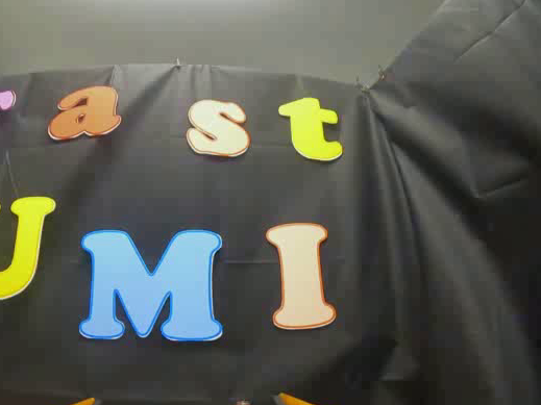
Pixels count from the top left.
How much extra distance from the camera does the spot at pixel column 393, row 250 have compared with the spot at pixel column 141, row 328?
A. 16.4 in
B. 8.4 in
B. 8.4 in
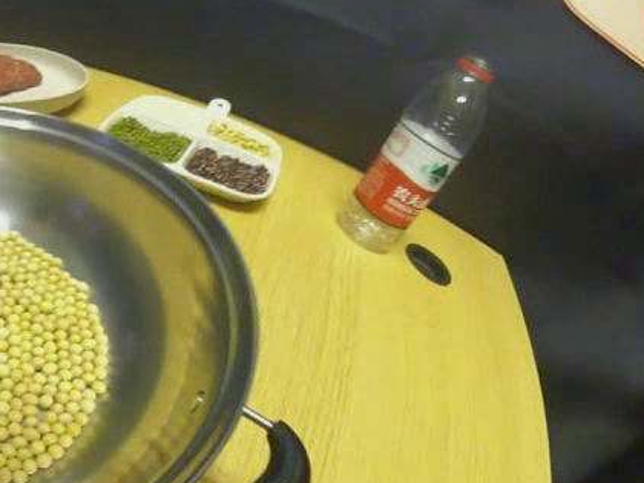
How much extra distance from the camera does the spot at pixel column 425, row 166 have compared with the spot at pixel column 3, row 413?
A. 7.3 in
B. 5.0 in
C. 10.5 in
C. 10.5 in
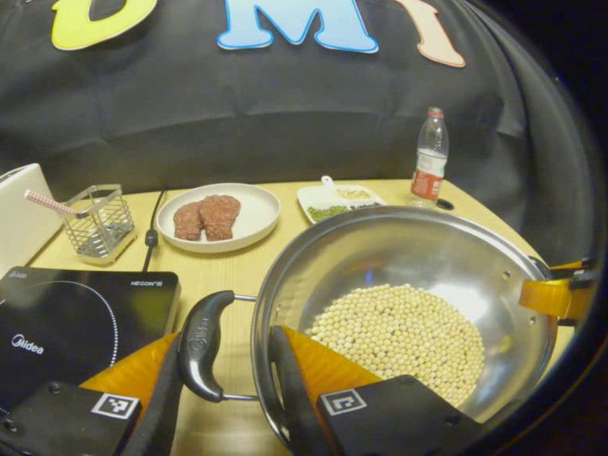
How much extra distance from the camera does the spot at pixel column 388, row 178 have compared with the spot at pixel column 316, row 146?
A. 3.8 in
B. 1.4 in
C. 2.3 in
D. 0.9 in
A. 3.8 in
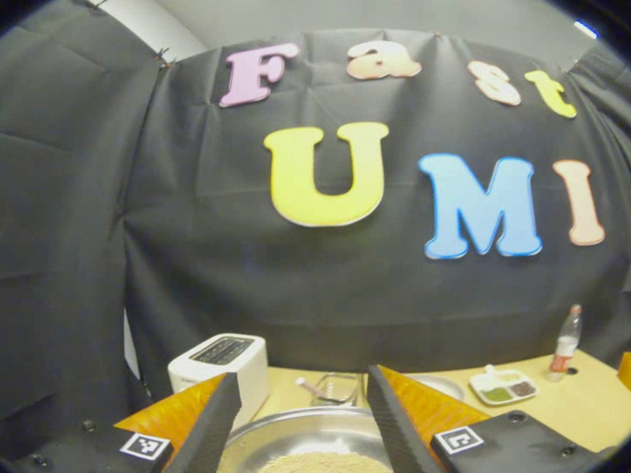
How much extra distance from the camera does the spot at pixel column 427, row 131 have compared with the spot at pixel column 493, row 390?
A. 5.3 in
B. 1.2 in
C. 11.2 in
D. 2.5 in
C. 11.2 in
